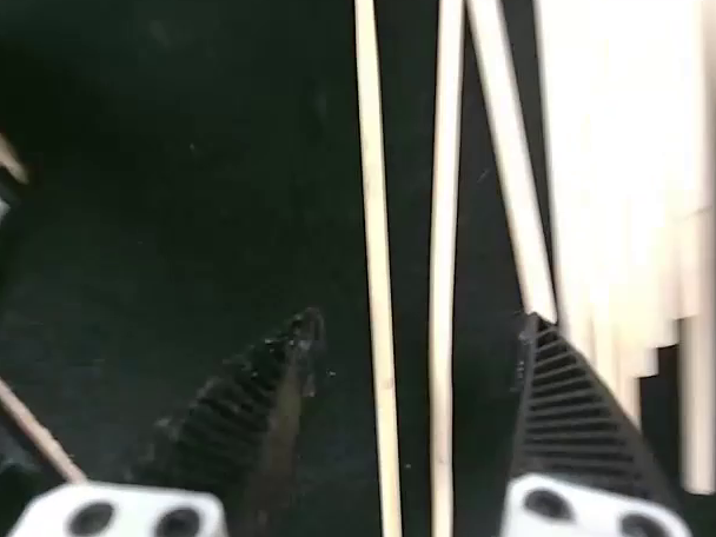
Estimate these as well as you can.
Question: Please compute the straight-line distance between the spot at pixel column 104, row 209 and the spot at pixel column 569, row 390.
A) 13.3 cm
B) 19.7 cm
Answer: A) 13.3 cm

Question: Which is farther away in this picture, the spot at pixel column 685, row 243 or the spot at pixel column 569, row 390?
A) the spot at pixel column 685, row 243
B) the spot at pixel column 569, row 390
Answer: A) the spot at pixel column 685, row 243

Question: Taking depth into account, what's the distance between the spot at pixel column 194, row 99 and the spot at pixel column 526, row 14?
A) 86.6 cm
B) 19.7 cm
C) 41.4 cm
D) 9.4 cm
Answer: D) 9.4 cm

Question: What is the distance between the camera and the spot at pixel column 93, row 508?
A) 4.5 cm
B) 2.7 cm
C) 12.3 cm
D) 7.4 cm
Answer: D) 7.4 cm

Question: Find the real distance, not the image one, between the spot at pixel column 93, row 508 and the spot at pixel column 167, row 198.
A) 4.8 cm
B) 9.9 cm
C) 42.2 cm
D) 20.5 cm
Answer: B) 9.9 cm

Question: Tell me if the spot at pixel column 194, row 99 is beyond 6.6 cm from the camera.
A) Yes
B) No
Answer: A) Yes

